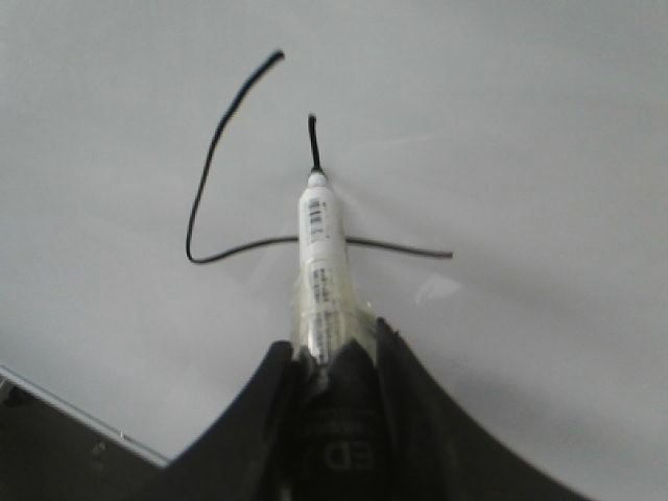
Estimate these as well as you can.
depth to the spot at pixel (77, 328)	35.2 centimeters.
depth of the spot at pixel (276, 227)	22.8 centimeters.
range to the spot at pixel (47, 141)	26.6 centimeters.
the spot at pixel (581, 367) depth estimate	19.6 centimeters.
real distance the spot at pixel (69, 486) to the spot at pixel (276, 227)	111.8 centimeters.
nearer of the spot at pixel (544, 296) and the spot at pixel (538, 52)	The spot at pixel (538, 52).
